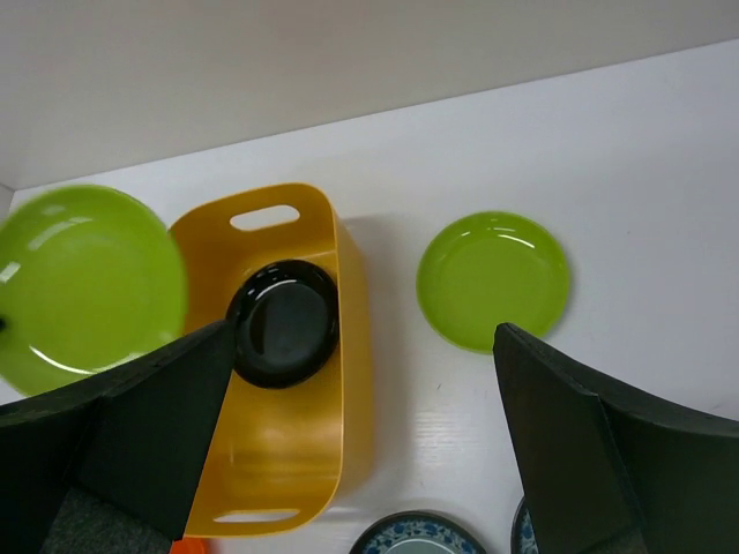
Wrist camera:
**In a selfie-style mirrored version of this photo, is the lime green plate seen at (493, 270) on the left side?**
Yes

**To find the lime green plate seen at (493, 270) in a copy of this photo flipped top-to-bottom, should you look on the left or right?**
Right

